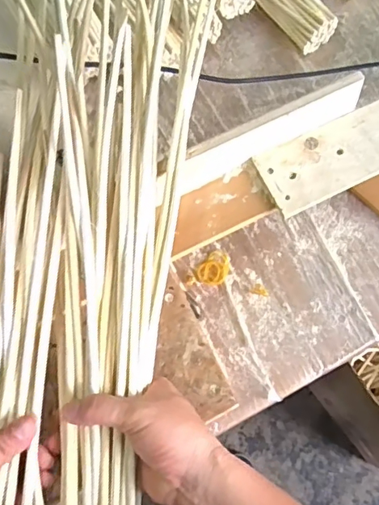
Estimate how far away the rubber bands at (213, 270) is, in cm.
64.5
